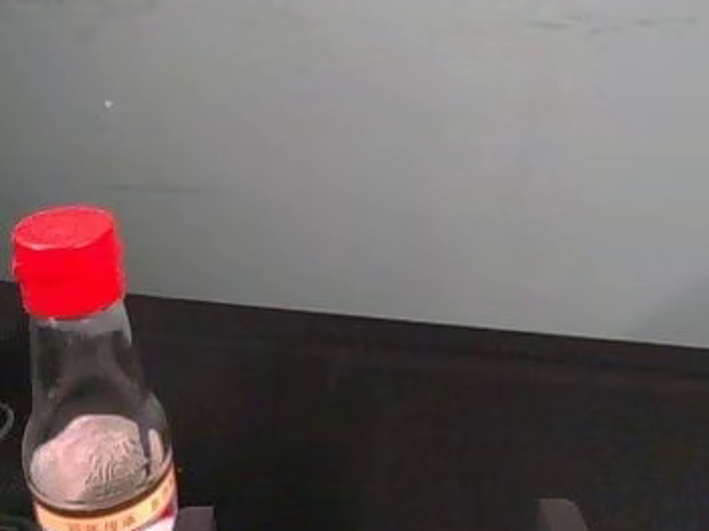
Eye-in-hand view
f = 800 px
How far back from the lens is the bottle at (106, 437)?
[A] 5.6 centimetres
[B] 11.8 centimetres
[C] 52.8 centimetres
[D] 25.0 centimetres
[D] 25.0 centimetres

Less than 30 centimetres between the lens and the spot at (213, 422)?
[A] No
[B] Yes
[A] No

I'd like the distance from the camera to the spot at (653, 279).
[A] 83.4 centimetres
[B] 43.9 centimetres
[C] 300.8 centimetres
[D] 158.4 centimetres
[A] 83.4 centimetres

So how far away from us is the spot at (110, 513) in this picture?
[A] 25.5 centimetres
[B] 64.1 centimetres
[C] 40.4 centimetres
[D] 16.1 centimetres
[A] 25.5 centimetres

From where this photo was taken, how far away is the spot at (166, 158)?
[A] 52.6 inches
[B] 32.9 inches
[B] 32.9 inches

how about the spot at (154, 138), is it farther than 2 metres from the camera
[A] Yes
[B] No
[B] No

